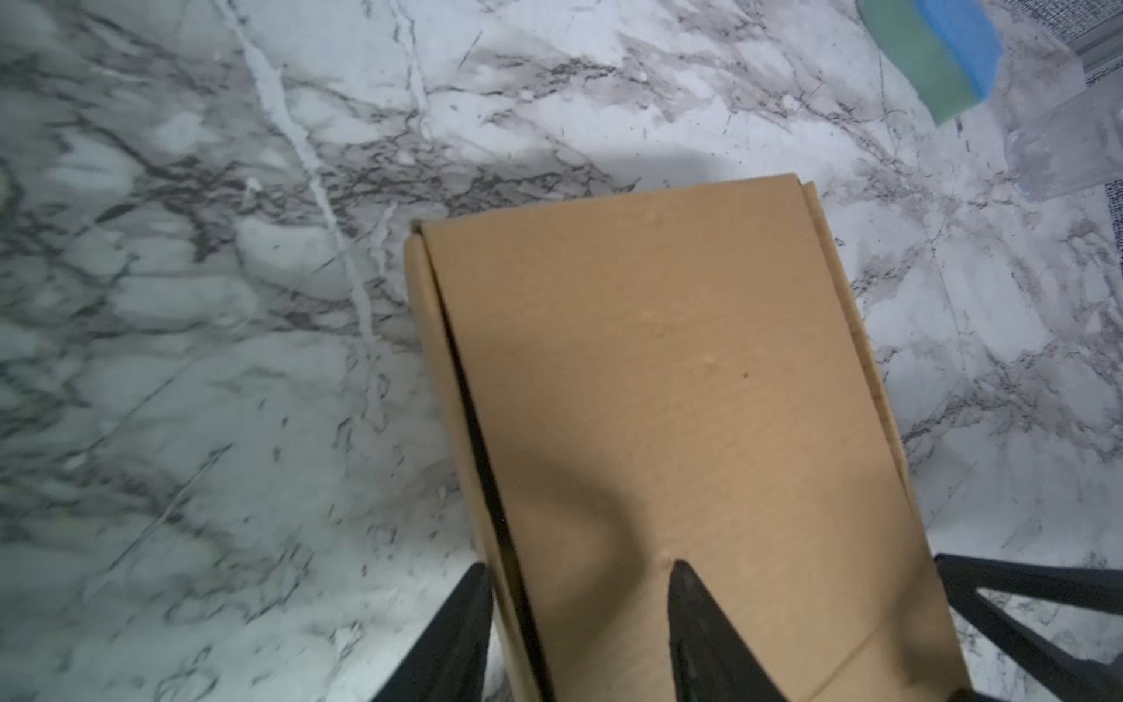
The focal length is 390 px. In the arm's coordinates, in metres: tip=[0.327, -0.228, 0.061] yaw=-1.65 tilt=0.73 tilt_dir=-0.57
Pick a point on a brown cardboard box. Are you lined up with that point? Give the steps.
Brown cardboard box: at (668, 417)
Spot straight below the gripper: (572, 585)
Gap right in the image ≈ 0.030 m
Gap up in the image ≈ 0.038 m
Image right, in the arm's axes = (cos(yaw), sin(yaw)) = (cos(-1.65), sin(-1.65)) = (-0.079, -0.997)
Image up, in the arm's axes = (-sin(yaw), cos(yaw)) = (0.997, -0.079)
Move = gap right × image right + gap up × image up = 0.030 × (-0.079, -0.997) + 0.038 × (0.997, -0.079) = (0.036, -0.033) m
Goal = tip + move = (0.327, -0.228) + (0.036, -0.033) = (0.363, -0.261) m
Distance to move = √(0.036² + (-0.033)²) = 0.049 m
Lined up (within 0.02 m)? 0.049 ≥ 0.02, so no
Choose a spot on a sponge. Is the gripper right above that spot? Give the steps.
Sponge: at (937, 37)
Spot straight below the gripper: (572, 585)
Gap right in the image ≈ 0.278 m
Gap up in the image ≈ 0.281 m
Image right, in the arm's axes = (cos(yaw), sin(yaw)) = (cos(-1.65), sin(-1.65)) = (-0.079, -0.997)
Image up, in the arm's axes = (-sin(yaw), cos(yaw)) = (0.997, -0.079)
Move = gap right × image right + gap up × image up = 0.278 × (-0.079, -0.997) + 0.281 × (0.997, -0.079) = (0.258, -0.299) m
Goal = tip + move = (0.327, -0.228) + (0.258, -0.299) = (0.585, -0.527) m
Distance to move = √(0.258² + (-0.299)²) = 0.395 m
Lined up (within 0.02 m)? 0.395 ≥ 0.02, so no
